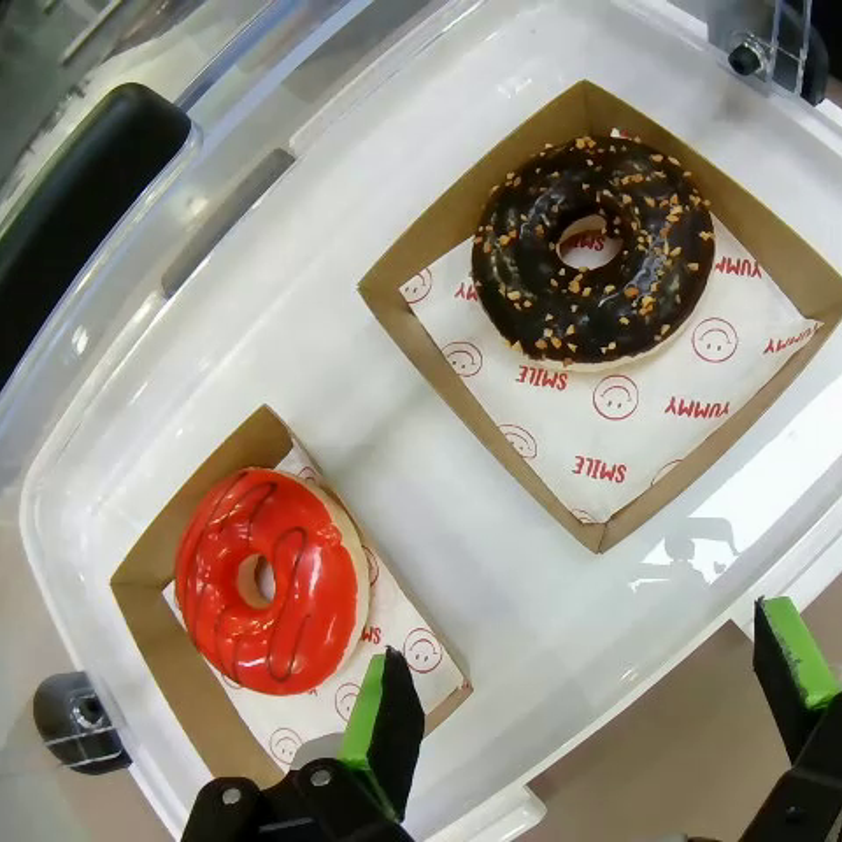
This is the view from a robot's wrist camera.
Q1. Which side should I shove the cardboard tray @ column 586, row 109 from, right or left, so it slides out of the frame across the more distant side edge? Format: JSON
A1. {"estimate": "right"}

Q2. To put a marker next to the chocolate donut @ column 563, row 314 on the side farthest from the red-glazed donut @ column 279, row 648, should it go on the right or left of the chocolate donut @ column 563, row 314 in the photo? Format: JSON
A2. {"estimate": "right"}

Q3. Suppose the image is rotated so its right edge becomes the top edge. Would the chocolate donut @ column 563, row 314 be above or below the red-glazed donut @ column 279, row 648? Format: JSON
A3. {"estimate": "above"}

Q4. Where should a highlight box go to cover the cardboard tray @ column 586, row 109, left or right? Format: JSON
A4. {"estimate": "right"}

